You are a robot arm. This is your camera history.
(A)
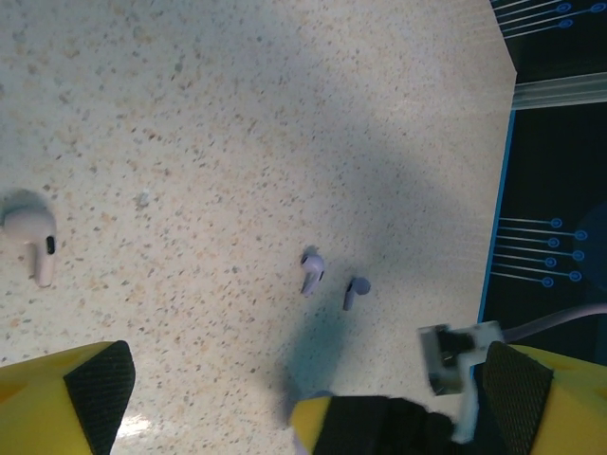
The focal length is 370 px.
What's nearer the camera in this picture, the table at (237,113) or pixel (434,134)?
The table at (237,113), by the look of it.
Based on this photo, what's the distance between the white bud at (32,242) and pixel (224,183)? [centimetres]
approx 10.1 centimeters
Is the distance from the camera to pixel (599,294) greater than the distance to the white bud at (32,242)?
Yes.
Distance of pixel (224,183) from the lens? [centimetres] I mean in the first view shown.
That's 21.8 centimeters.
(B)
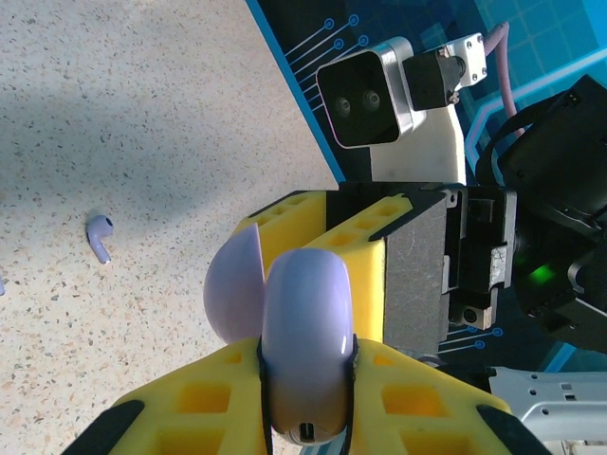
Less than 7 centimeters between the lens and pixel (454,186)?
No.
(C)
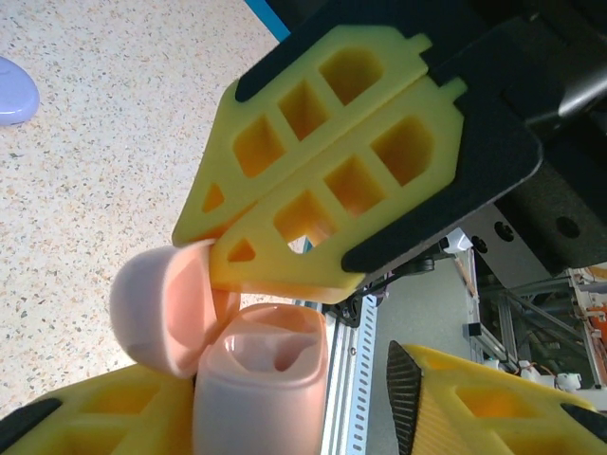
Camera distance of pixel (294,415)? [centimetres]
Its depth is about 5.9 centimeters.
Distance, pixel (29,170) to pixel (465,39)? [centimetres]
My estimate is 29.6 centimeters.
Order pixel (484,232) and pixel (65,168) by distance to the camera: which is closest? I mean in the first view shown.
Pixel (65,168) is nearer.
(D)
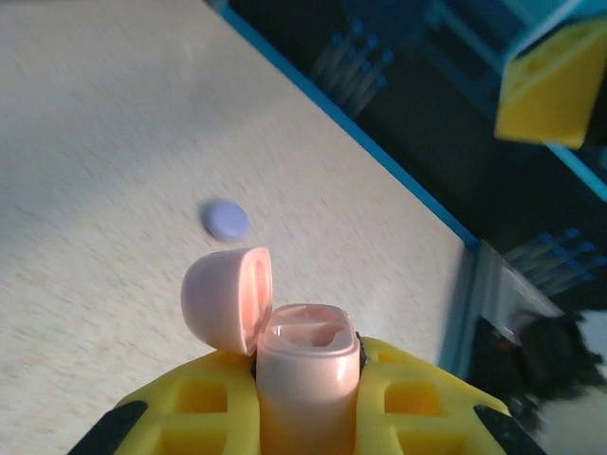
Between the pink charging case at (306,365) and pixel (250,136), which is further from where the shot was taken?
Pixel (250,136) sits farther back.
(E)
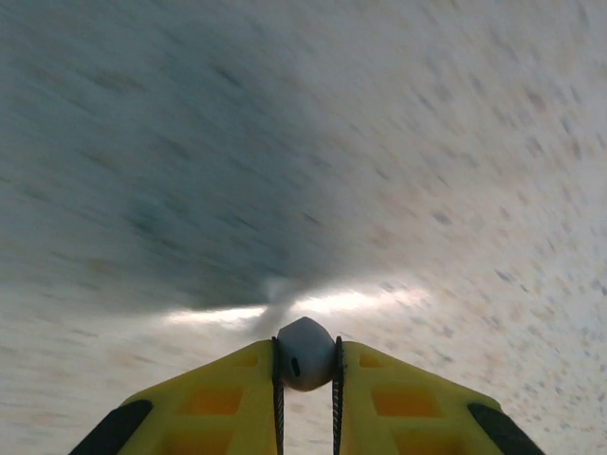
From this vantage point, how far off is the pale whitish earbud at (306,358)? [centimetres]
Maybe 8.5 centimeters.
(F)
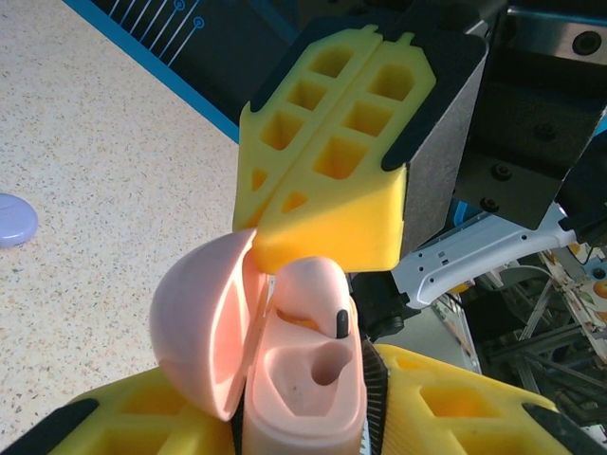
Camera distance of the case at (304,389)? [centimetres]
It's roughly 6.3 centimeters from the lens.
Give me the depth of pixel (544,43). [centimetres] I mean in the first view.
61.0 centimeters, roughly.
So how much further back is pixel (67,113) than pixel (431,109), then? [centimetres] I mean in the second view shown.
Roughly 10.1 centimeters farther from the camera.
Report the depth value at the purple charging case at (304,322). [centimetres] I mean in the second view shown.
It's about 7.4 centimeters away.
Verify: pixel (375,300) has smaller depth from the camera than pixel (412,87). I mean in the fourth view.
Yes.
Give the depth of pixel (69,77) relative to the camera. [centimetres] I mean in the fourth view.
42.5 centimeters from the camera.
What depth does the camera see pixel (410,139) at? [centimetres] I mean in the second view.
Estimated at 17.9 centimeters.
